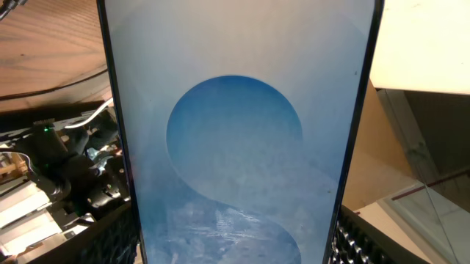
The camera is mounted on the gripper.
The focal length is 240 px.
How far is the phone at [239, 73] from the end effector fingertips?
2.2 in.
